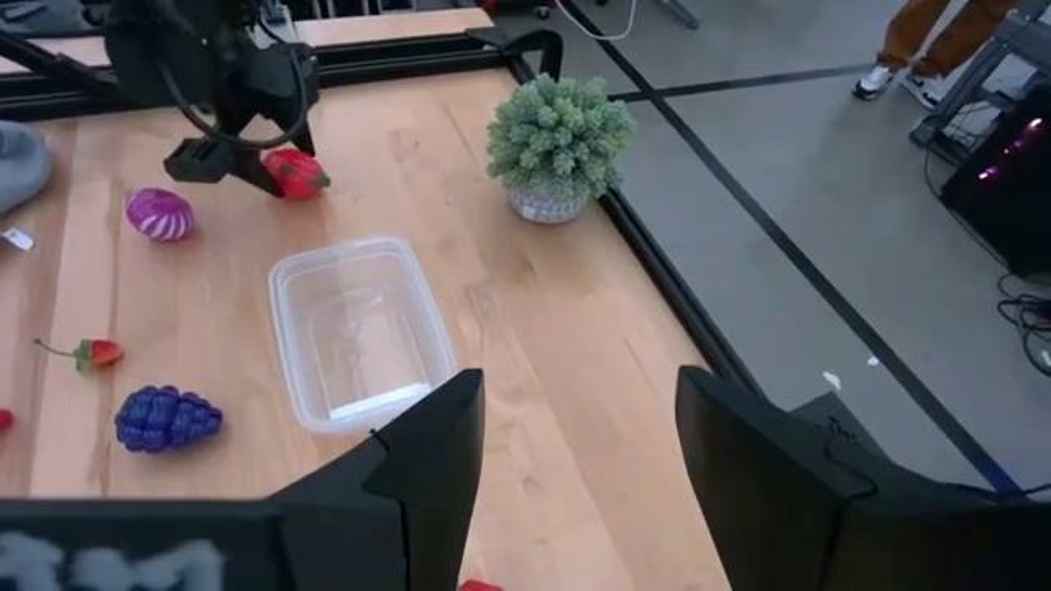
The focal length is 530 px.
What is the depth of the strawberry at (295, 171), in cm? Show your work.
Real size ≈ 4.2 cm
Endpoints: (279, 184), (312, 159)
Size in the image = √((312 - 279)² + (184 - 159)²) = 41 px
Distance = focal length × real size / size in the image = 530 × 4.2 / 41 = 54.3 cm
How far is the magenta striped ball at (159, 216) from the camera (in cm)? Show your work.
Real size ≈ 4.8 cm
Endpoints: (159, 189), (159, 240)
Size in the image = 240 - 189 = 51 px
Distance = focal length × real size / size in the image = 530 × 4.8 / 51 = 49.9 cm
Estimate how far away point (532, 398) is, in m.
0.457
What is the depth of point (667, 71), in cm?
251.5
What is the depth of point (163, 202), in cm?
49.3
